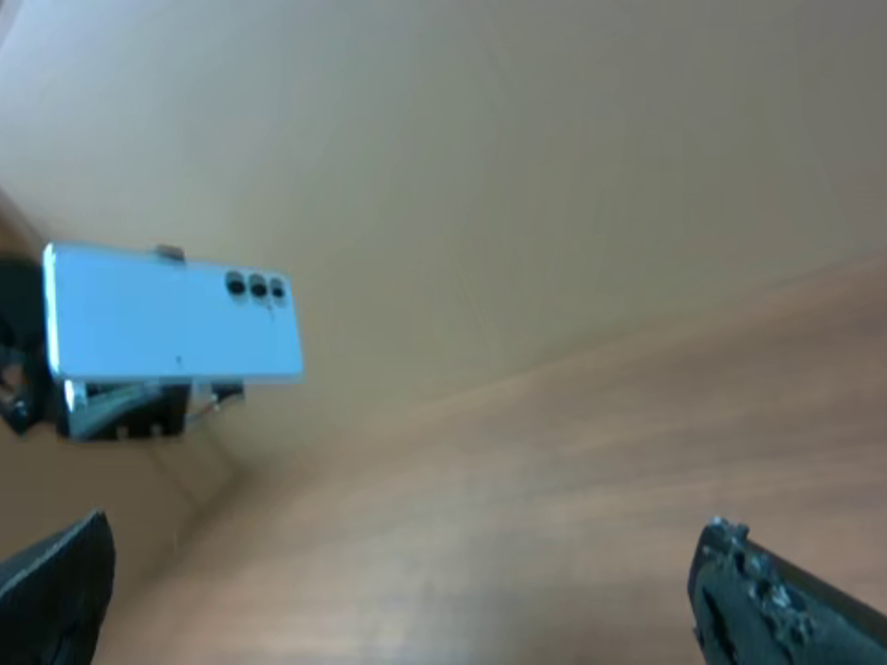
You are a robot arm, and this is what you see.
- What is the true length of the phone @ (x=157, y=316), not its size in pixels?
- 145 millimetres end to end.
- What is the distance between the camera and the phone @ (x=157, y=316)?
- The depth is 315 millimetres.
